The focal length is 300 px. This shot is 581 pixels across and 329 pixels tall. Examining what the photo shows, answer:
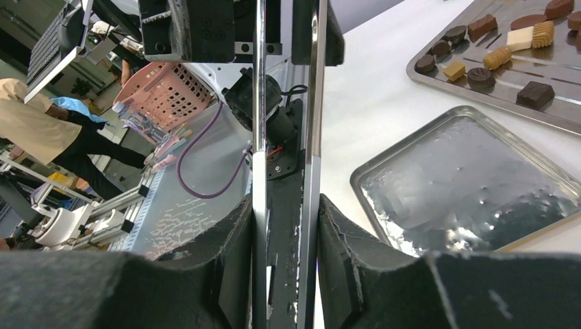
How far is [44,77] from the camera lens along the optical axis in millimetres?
719

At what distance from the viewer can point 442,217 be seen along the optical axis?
32.6 cm

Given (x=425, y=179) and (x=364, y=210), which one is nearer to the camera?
(x=425, y=179)

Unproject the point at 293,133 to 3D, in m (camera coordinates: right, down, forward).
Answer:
(0.009, -0.061, 0.561)

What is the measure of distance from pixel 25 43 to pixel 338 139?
578.2cm

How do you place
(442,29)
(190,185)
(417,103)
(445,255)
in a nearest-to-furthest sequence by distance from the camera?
(445,255) < (417,103) < (442,29) < (190,185)

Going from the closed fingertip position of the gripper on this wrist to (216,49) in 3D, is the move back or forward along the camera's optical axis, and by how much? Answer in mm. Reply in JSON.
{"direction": "forward", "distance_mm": 58}

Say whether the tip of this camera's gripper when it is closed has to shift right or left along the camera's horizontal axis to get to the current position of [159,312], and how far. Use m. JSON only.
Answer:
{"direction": "left", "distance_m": 0.019}

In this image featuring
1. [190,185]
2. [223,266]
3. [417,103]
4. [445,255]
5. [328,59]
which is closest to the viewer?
[445,255]

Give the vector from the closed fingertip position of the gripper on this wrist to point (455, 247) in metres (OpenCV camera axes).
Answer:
(0.173, 0.067, 0.152)

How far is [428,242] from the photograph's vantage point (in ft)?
1.047

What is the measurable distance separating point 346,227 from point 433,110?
388 millimetres

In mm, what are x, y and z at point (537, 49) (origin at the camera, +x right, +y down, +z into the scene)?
(322, -151, 380)

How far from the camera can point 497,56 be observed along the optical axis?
38.8cm

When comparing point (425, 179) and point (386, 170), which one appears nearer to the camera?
point (425, 179)

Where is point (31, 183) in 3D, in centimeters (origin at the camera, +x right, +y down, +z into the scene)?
(-308.1, 21.3, 351.5)

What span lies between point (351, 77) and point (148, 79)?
29.82 inches

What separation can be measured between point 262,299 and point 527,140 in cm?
35.5

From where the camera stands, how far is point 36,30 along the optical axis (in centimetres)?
437.5

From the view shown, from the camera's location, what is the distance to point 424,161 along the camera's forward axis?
0.380 meters

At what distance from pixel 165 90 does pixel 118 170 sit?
11.489 ft

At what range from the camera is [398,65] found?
0.521m

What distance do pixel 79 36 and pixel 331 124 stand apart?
1.791ft

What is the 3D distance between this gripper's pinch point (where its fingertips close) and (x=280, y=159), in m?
0.395

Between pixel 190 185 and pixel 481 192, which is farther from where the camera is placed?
pixel 190 185

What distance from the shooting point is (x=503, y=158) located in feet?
1.069

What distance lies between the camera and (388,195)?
1.249ft
